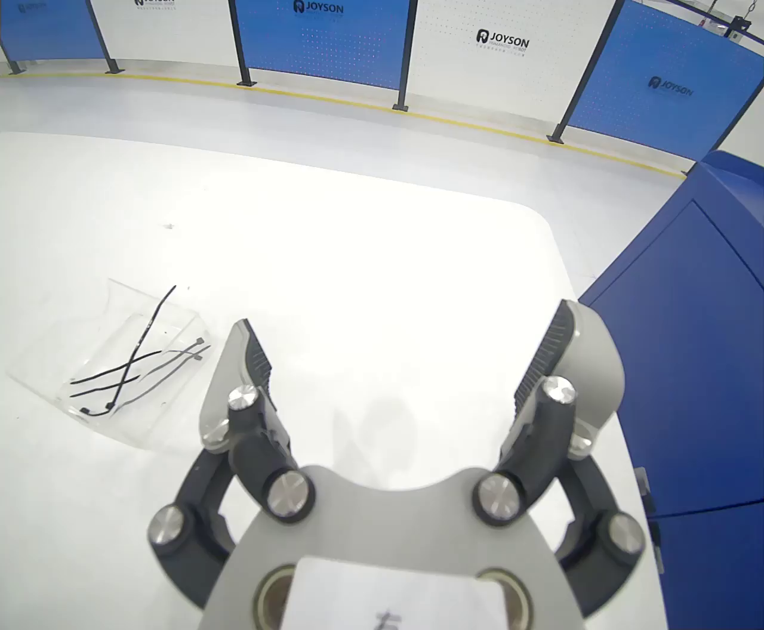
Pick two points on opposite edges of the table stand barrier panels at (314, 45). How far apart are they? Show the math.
Real size ≈ 126.3 cm
Opposite edges: (242, 45), (403, 45)
Apparent size = 403 − 242 = 161 px
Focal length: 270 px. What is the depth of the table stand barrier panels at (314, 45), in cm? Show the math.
Distance from the camera = focal length × real size ÷ apparent size = 270 × 126.3 ÷ 161 = 211.8 cm
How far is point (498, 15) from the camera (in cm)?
173.8
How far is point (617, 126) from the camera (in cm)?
202.0
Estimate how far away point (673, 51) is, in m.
1.698
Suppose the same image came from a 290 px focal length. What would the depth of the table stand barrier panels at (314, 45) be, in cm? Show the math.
Distance from the camera = focal length × real size ÷ apparent size = 290 × 126.3 ÷ 161 = 227.5 cm
